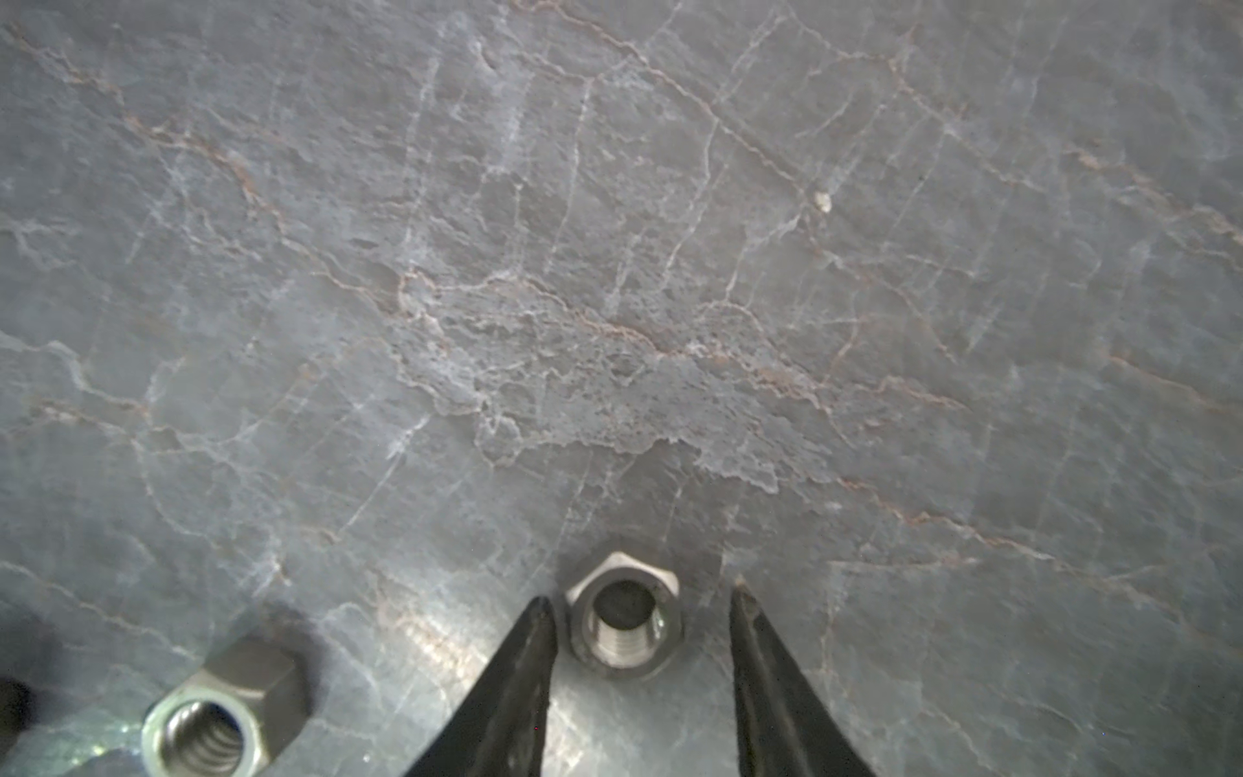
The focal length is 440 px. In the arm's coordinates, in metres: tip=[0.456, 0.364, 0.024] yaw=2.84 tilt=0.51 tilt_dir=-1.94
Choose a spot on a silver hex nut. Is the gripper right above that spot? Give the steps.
Silver hex nut: pixel (624, 627)
Spot straight below the gripper: (650, 616)
Error right in the picture ~ -0.006 m
Error up in the picture ~ -0.003 m
Picture right, in the arm's axes = (cos(yaw), sin(yaw)) = (cos(2.84), sin(2.84)) = (-0.955, 0.297)
Picture up, in the arm's axes = (-sin(yaw), cos(yaw)) = (-0.297, -0.955)
Move = error right * picture right + error up * picture up = -0.006 * (-0.955, 0.297) + (-0.003) * (-0.297, -0.955) = (0.007, 0.001) m
Target = tip + move = (0.456, 0.364) + (0.007, 0.001) = (0.463, 0.365) m
Distance to move = sqrt(0.007**2 + 0.001**2) = 0.007 m
Lined up (within 0.02 m)? 0.007 < 0.02, so yes
